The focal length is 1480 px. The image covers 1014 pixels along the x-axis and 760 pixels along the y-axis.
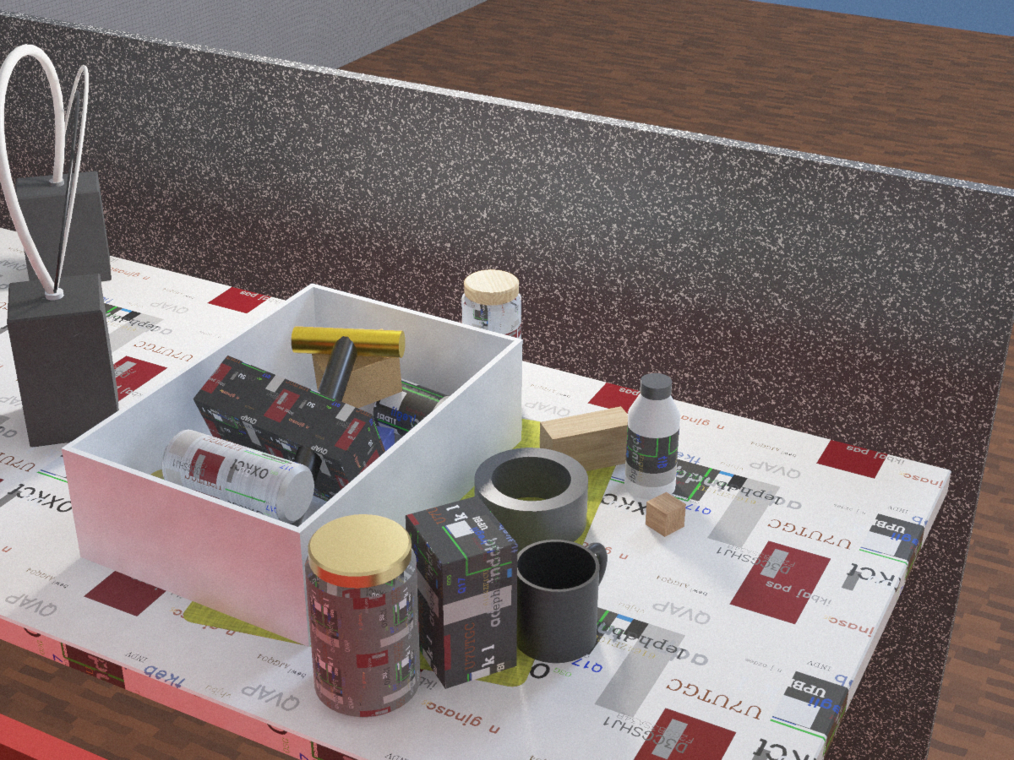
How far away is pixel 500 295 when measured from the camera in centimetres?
152.4

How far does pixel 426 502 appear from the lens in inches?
54.87

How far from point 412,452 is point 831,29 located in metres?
4.47

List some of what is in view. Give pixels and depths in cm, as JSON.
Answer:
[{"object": "block", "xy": [665, 514], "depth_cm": 139.3}, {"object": "mug", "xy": [558, 611], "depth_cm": 122.0}]

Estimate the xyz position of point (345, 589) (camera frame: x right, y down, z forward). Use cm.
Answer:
(-12.3, 16.0, 112.4)

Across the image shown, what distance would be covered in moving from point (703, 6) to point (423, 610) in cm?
479.2

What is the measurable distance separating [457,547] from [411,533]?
0.05 m

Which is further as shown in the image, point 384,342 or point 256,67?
point 256,67

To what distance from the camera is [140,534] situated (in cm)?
131.2

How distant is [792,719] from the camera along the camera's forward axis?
1190 mm

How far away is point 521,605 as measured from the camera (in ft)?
4.06

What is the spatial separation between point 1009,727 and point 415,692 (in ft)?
4.52

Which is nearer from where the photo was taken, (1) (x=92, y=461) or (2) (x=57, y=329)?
(1) (x=92, y=461)

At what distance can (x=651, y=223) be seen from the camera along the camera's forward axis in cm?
175.0

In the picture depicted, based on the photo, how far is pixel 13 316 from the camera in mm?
1471

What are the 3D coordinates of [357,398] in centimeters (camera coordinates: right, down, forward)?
(-15.1, 1.8, 149.1)

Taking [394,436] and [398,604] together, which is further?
[394,436]

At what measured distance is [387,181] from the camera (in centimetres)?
190.4
